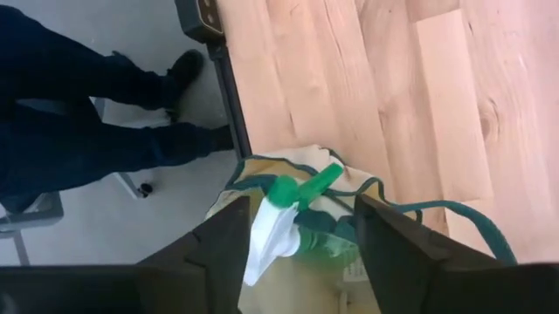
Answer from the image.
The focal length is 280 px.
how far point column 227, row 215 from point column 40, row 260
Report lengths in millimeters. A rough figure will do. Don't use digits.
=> Two thousand one hundred thirty-three millimetres.
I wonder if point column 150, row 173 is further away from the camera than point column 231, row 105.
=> Yes.
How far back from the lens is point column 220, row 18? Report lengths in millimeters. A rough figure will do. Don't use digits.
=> Three hundred thirty-three millimetres.
